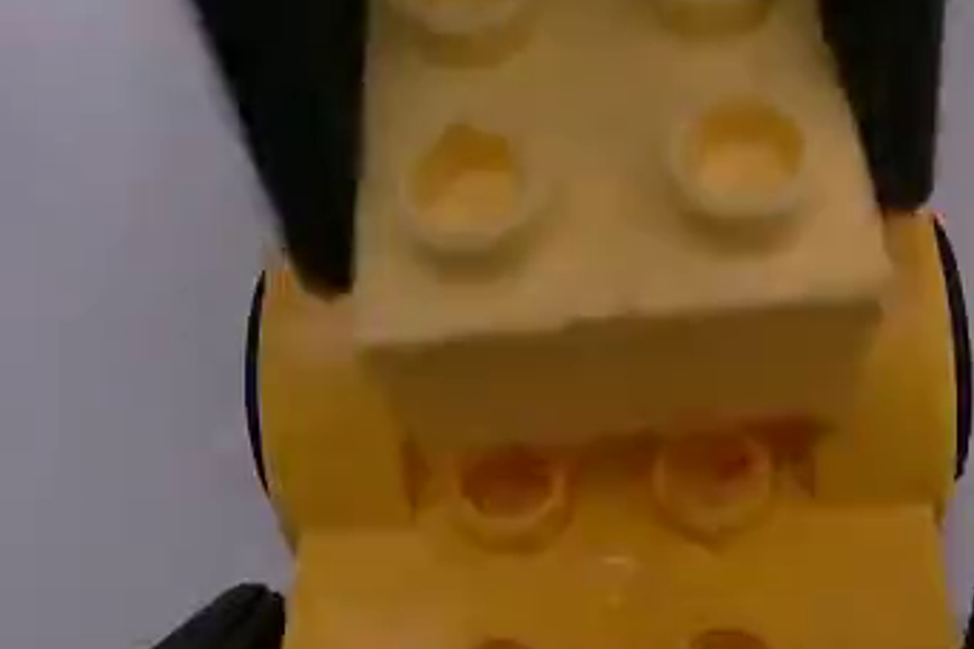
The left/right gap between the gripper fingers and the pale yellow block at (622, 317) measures 0.1 cm left.
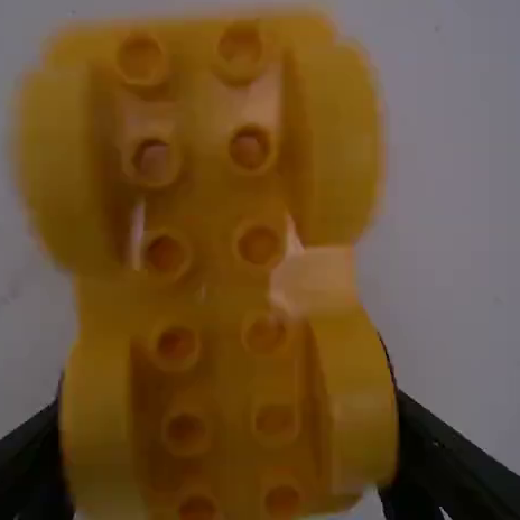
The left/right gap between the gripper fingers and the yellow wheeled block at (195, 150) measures 0.6 cm left.
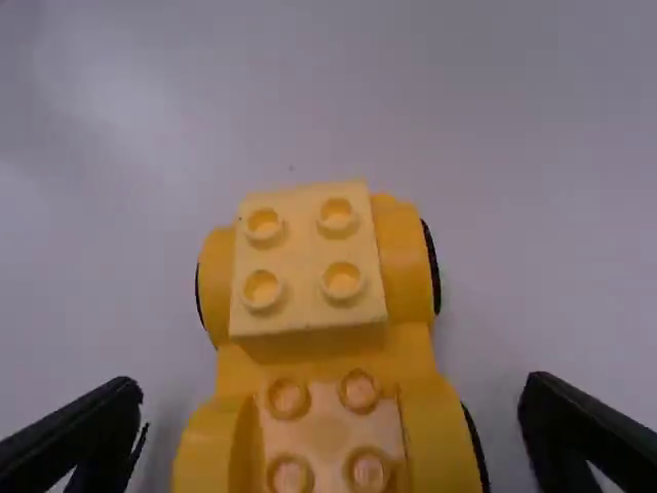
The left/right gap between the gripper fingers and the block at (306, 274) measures 0.6 cm left.
